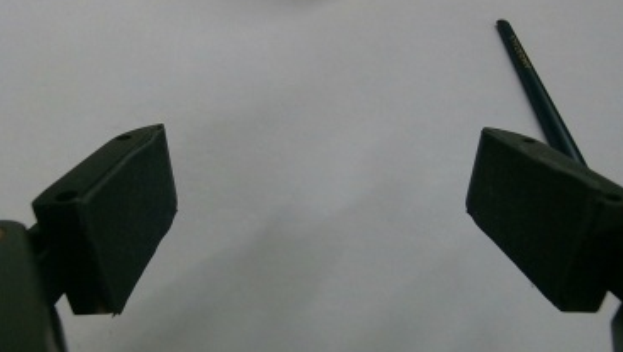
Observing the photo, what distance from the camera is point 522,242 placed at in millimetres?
82

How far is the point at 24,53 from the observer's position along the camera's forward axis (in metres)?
0.168

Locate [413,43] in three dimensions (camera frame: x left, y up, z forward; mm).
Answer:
(-53, 69, 192)

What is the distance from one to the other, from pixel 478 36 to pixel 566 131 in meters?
0.067

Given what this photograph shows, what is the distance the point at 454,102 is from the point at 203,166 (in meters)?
0.117

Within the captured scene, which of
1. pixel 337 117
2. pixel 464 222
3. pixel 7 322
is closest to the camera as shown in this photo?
pixel 7 322

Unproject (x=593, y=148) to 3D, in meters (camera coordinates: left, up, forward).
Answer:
(-0.126, 0.012, 0.167)

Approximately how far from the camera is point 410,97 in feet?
0.569

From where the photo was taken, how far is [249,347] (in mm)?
115

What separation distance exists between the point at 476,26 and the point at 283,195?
0.146 m

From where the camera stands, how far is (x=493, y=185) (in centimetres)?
9.0

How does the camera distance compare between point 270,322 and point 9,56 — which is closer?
point 270,322

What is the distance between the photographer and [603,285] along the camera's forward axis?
71 millimetres

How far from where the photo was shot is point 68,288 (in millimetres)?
68

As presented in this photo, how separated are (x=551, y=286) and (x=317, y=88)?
124 millimetres

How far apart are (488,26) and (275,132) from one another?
13.6 cm

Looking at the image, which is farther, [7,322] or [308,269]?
[308,269]

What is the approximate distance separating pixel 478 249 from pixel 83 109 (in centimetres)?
17.1

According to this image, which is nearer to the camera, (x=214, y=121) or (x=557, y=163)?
(x=557, y=163)

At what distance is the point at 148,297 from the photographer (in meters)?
0.120

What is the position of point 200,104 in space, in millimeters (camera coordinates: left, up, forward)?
(49, 32, 162)

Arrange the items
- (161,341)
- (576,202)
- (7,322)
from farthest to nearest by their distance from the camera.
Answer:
(161,341)
(576,202)
(7,322)

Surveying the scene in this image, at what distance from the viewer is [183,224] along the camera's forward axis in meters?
0.133
